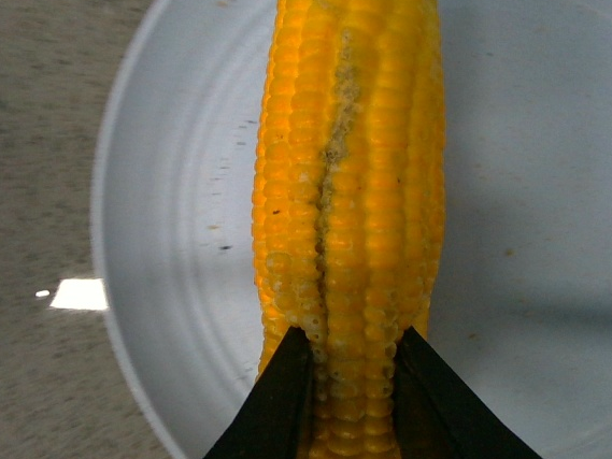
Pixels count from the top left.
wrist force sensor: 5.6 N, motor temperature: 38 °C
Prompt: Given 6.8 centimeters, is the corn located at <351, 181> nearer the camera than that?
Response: no

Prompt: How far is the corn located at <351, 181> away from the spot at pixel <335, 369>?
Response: About 3.8 centimeters, straight-line.

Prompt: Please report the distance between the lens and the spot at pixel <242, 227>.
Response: Maybe 15.8 centimeters.

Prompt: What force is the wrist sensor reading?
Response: The wrist force sensor reads 5.6 N.

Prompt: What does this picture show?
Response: A yellow ear of corn lies over a white plate on a speckled surface, with two dark gripper fingers on either side of its lower end.

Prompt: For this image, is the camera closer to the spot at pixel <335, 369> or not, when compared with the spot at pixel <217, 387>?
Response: yes

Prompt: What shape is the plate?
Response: The plate is round.

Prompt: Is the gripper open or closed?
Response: The gripper is partly open, with its two dark fingers apart on either side of the object.

